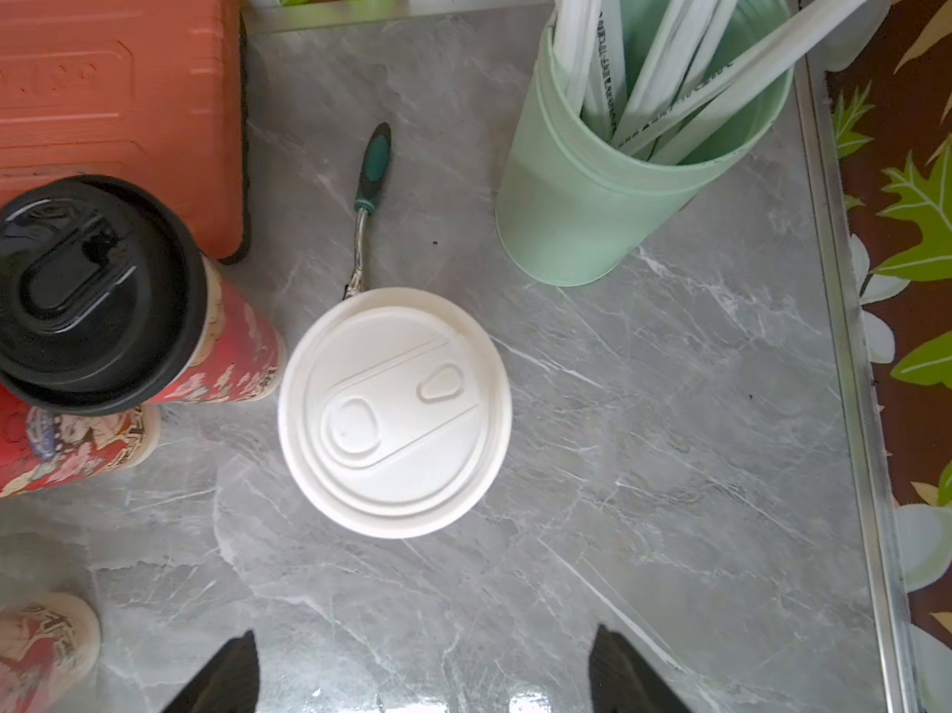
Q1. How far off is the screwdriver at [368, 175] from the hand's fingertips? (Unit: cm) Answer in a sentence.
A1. Distance is 31.7 centimeters.

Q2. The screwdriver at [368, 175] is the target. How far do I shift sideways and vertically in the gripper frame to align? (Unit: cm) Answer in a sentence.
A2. Shift 3.5 centimeters to the left and 6.9 centimeters up.

